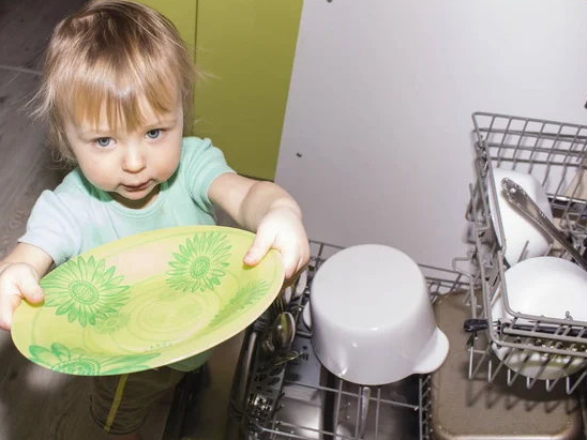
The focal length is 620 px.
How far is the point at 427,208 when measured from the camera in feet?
3.74

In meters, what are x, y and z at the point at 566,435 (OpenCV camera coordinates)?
(0.36, 0.28, 0.79)

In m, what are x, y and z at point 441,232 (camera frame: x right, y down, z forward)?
(0.28, 0.02, 1.17)

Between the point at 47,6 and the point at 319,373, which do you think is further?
the point at 47,6

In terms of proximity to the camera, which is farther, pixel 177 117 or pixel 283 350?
pixel 283 350

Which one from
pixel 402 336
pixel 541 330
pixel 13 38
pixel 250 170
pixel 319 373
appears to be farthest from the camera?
pixel 13 38

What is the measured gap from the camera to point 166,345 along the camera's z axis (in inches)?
25.7

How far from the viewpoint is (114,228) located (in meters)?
0.83

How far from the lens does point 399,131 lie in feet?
3.44

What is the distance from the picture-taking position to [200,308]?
0.69 metres

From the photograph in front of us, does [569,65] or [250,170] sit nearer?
[569,65]

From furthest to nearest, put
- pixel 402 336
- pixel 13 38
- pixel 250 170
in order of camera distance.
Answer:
pixel 13 38
pixel 250 170
pixel 402 336

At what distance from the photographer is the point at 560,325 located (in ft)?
2.06

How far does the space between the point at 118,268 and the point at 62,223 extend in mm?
125

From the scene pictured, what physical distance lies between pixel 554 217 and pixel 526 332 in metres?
0.48

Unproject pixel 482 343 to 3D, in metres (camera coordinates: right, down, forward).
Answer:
(0.28, 0.18, 0.90)

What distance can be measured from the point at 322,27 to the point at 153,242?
1.54 feet

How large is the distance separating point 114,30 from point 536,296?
569 millimetres

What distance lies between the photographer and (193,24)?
103 cm

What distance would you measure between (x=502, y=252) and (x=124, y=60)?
0.47 meters

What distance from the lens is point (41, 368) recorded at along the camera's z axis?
117cm

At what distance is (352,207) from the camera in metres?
1.19

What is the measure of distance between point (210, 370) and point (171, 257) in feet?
1.02
